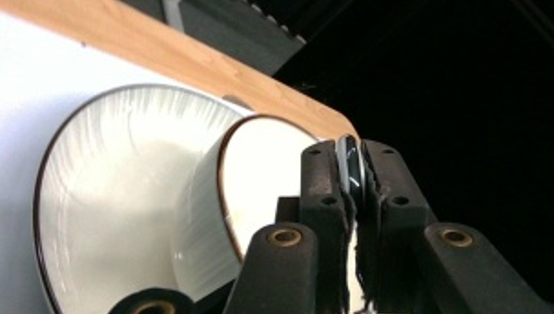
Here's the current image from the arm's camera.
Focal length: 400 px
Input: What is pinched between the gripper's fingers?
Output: A thin, shiny object
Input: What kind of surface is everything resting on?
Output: A white tabletop with a wooden edge
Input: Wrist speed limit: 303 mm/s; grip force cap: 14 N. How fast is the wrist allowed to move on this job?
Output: The wrist may move at up to 303 mm/s.
Input: Camera distance of the bowl near (261, 172)? Measure in millimetres. Number only.
Output: 191
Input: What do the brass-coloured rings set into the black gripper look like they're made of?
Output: They look like they are made of metal.
Input: How far away from the viewer does the spot near (347, 163) sit? Measure in millimetres. Number only.
Output: 98
